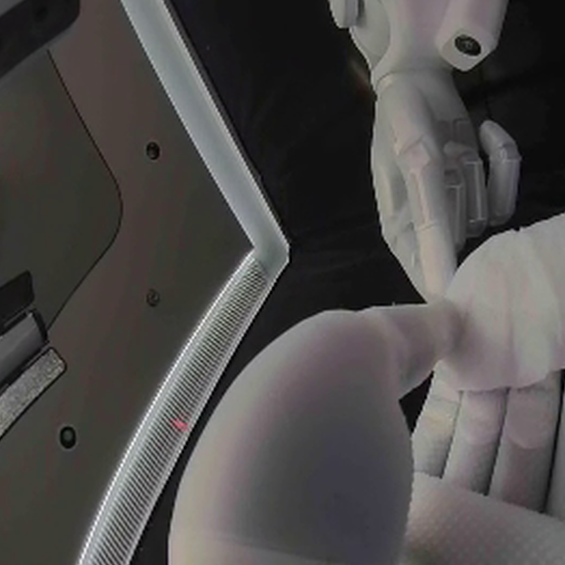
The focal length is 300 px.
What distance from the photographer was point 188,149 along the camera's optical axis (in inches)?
56.12

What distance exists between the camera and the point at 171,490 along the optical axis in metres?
1.189

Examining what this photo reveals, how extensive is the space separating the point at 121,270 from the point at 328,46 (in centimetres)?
111.4

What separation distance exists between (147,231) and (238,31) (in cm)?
81.6

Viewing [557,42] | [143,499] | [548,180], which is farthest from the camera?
[143,499]

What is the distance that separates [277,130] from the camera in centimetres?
140.8

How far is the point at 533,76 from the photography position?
26.40 inches

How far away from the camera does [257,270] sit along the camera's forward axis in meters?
1.657

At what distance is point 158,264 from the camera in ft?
4.416

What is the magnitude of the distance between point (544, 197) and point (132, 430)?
1.890 m

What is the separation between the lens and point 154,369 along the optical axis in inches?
51.82

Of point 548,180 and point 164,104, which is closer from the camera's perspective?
point 548,180

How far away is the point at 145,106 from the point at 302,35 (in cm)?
75.1

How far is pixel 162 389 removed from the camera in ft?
4.348

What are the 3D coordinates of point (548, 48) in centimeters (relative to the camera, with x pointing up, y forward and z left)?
(68.7, 59.0, -79.1)

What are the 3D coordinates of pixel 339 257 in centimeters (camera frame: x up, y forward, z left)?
(10.4, 148.2, -28.7)
